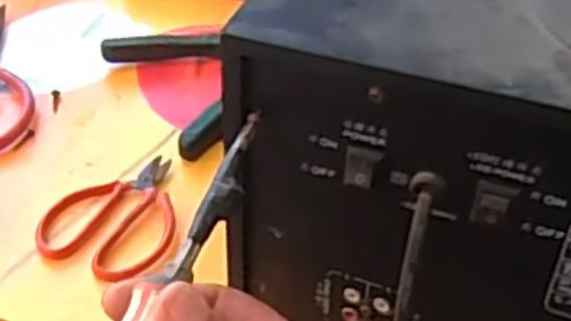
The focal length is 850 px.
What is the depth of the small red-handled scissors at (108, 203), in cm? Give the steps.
Edge pixels: (41, 256), (172, 201)
Physical size across the line of sight ≈ 8.8 cm
Apparent size = √((172 - 41)² + (256 - 201)²) = 142 px
Depth = focal length × physical size / apparent size = 850 × 8.8 / 142 = 52.7 cm
